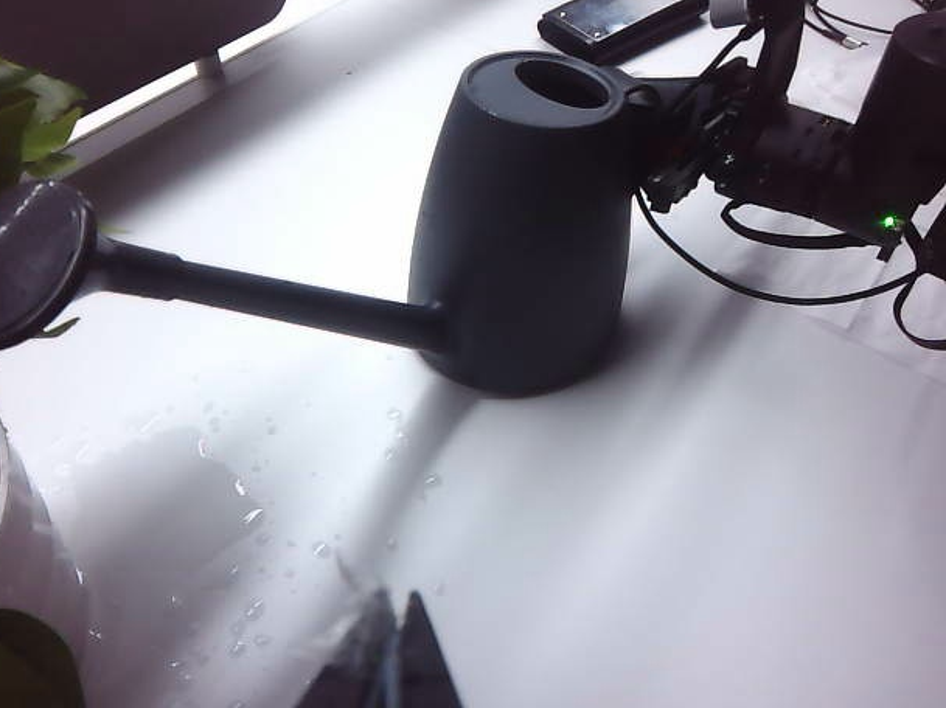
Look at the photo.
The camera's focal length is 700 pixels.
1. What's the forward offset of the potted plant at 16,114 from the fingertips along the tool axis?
6.8 inches
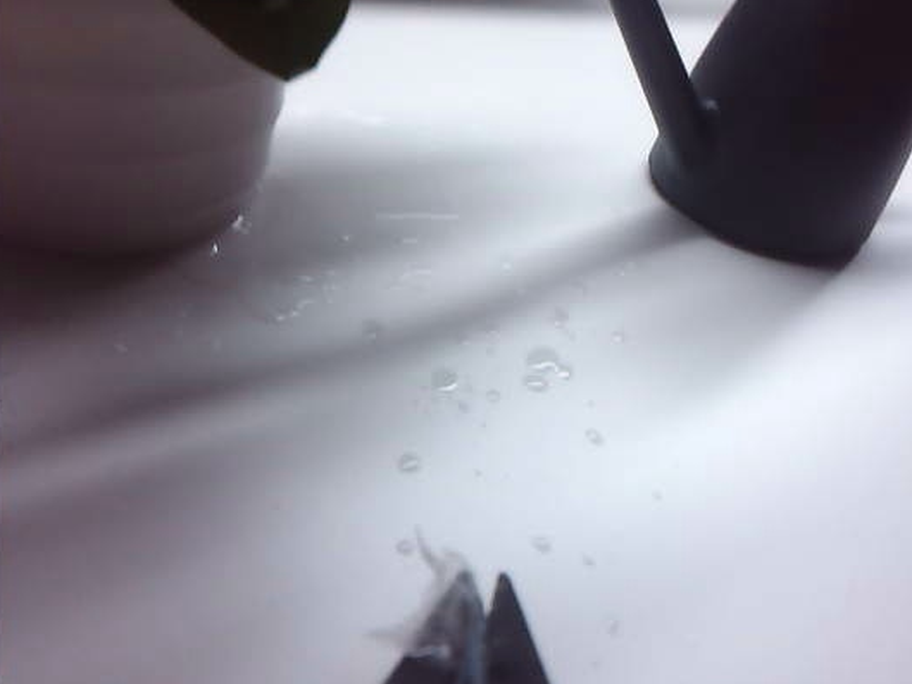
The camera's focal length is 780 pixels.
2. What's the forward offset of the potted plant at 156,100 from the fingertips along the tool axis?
7.4 inches
